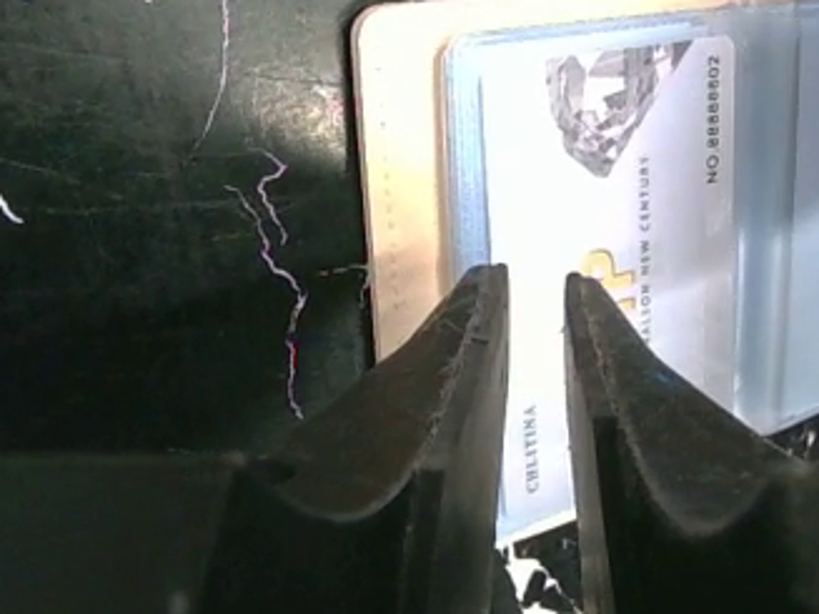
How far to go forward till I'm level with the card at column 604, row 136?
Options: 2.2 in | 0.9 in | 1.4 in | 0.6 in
1.4 in
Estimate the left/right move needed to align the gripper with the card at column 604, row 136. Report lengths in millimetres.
right by 12 mm
